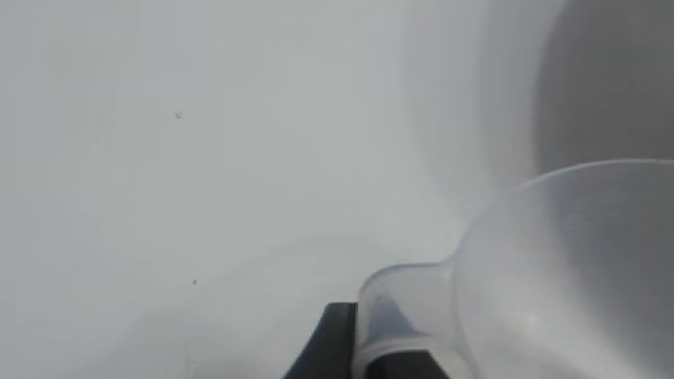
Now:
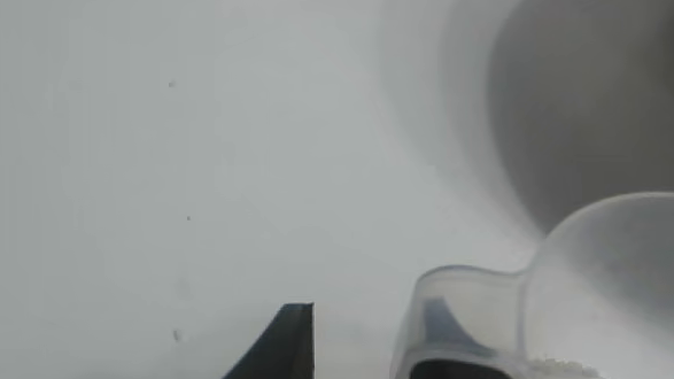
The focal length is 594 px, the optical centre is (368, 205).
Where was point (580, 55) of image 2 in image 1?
[652, 25]
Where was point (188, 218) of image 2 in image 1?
[190, 265]
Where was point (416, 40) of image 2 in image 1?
[443, 19]
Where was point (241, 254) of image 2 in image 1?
[244, 306]
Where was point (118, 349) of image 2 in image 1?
out of view
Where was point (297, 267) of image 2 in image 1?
[303, 320]
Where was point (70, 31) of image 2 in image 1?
[63, 40]
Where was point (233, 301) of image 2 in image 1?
[237, 360]
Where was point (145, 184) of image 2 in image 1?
[145, 225]
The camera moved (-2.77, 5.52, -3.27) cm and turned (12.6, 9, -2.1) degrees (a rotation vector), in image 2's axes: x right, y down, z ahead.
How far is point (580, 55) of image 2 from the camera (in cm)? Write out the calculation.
In image 1: (652, 25)
Lens distortion: small
Corrected for the turn = (652, 25) rotated by (-12.6, -9, 2.1) degrees = (540, 175)
Disparity in y = 175 - 55 = 120 px
Pixels from centre = 175 - 205 = -30 px
Depth = (focal length * move down - pixels from centre * move ahead) / disparity = (594 * 5.52 - (-30) * (-3.27)) / 120 = (3278.88 - 98.1) / 120 = 3180.78 / 120 = 26.5 cm
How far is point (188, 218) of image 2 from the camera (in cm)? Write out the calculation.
In image 1: (190, 265)
Lens distortion: small
Corrected for the turn = (190, 265) rotated by (-12.6, -9, 2.1) degrees = (65, 402)
Disparity in y = 402 - 218 = 184 px
Pixels from centre = 402 - 205 = 197 px
Depth = (focal length * move down - pixels from centre * move ahead) / disparity = (594 * 5.52 - 197 * (-3.27)) / 184 = (3278.88 - (-644.19)) / 184 = 3923.07 / 184 = 21.3 cm
